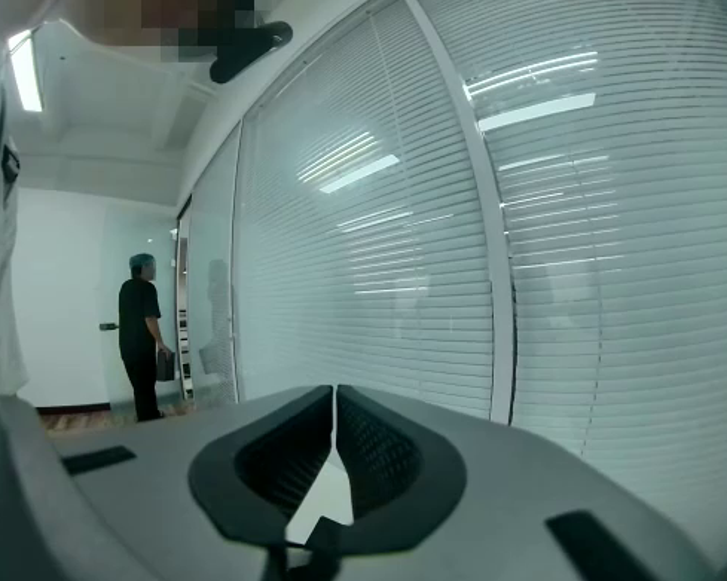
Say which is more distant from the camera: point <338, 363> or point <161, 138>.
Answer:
Point <161, 138>.
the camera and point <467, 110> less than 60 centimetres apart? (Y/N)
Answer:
Y.
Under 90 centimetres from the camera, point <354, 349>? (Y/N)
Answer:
Y.
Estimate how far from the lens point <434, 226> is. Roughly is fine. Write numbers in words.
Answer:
Forty-four centimetres.
